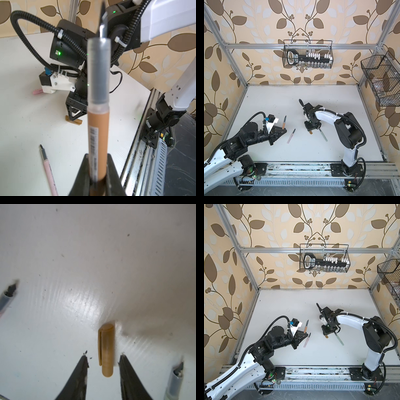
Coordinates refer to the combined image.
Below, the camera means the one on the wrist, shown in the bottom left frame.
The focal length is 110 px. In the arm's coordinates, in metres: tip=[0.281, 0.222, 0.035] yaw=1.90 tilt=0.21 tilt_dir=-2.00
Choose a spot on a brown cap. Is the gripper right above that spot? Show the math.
Brown cap: at (106, 340)
Spot straight below the gripper: (104, 346)
Gap right in the image ≈ 0.002 m
Gap up in the image ≈ 0.008 m
Image right, in the arm's axes = (cos(yaw), sin(yaw)) = (cos(1.90), sin(1.90)) = (-0.323, 0.946)
Image up, in the arm's axes = (-sin(yaw), cos(yaw)) = (-0.946, -0.323)
Move = gap right × image right + gap up × image up = 0.002 × (-0.323, 0.946) + 0.008 × (-0.946, -0.323) = (-0.008, -0.001) m
Target = tip + move = (0.281, 0.222) + (-0.008, -0.001) = (0.273, 0.221) m
Distance to move = √((-0.008)² + (-0.001)²) = 0.008 m
Lined up (within 0.02 m)? 0.008 < 0.02, so yes
